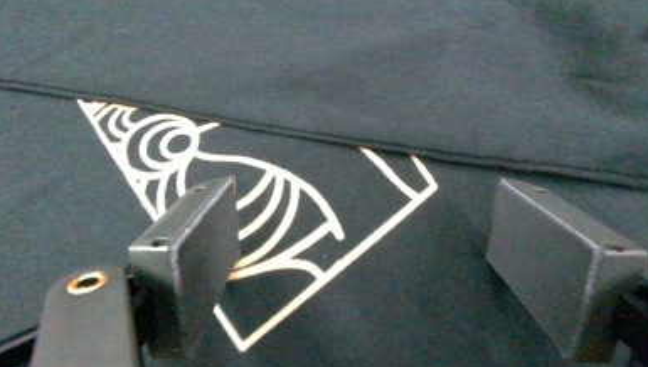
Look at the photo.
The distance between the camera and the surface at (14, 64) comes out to 0.16 m.
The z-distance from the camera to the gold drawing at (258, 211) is 0.12 m.
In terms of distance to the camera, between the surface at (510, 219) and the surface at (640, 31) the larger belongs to the surface at (640, 31).
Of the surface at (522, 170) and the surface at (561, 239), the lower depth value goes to the surface at (561, 239).
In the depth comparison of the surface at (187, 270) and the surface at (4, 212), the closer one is the surface at (187, 270).
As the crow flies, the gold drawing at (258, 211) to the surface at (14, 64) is 0.14 m.
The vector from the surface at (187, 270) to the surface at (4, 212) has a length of 0.10 m.
